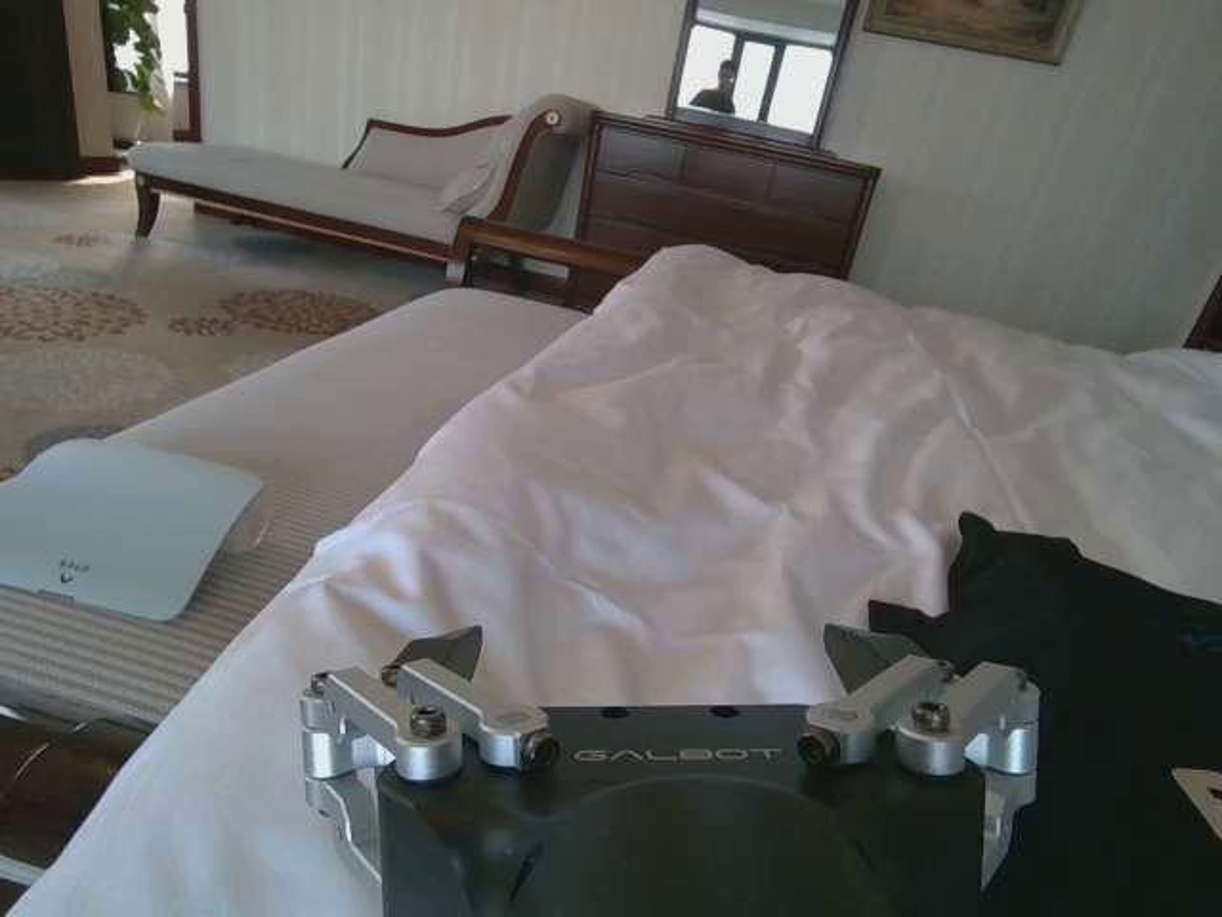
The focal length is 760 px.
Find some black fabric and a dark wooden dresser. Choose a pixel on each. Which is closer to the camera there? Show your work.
Black fabric: pixel (1121, 654), depth ≈ 47.5 cm
Dark wooden dresser: pixel (669, 182), depth ≈ 304.7 cm
Depths: 47.5 < 304.7
Closer to the camera: black fabric
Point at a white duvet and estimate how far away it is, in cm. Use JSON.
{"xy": [749, 453], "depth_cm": 67.0}
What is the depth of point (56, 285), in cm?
250.4
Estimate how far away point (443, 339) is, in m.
1.366
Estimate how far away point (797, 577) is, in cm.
48.2
